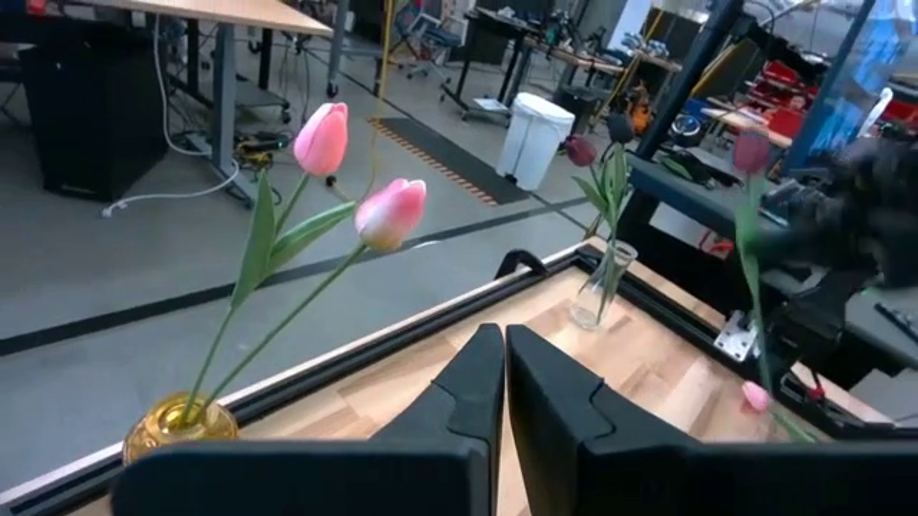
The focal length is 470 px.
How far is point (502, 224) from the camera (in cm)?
290.9
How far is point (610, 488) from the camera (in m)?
0.050
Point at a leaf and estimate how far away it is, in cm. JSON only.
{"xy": [260, 244], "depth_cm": 30.4}
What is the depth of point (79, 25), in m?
1.804
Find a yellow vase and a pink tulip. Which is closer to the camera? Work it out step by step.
Yellow vase: at (158, 430), depth ≈ 31.8 cm
Pink tulip: at (390, 212), depth ≈ 25.1 cm
Depths: 25.1 < 31.8
Closer to the camera: pink tulip
